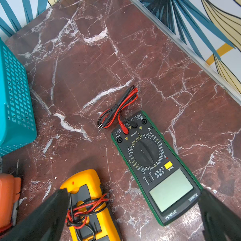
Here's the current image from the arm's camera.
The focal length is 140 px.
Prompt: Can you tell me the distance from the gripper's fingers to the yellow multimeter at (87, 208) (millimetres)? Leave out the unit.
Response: 166

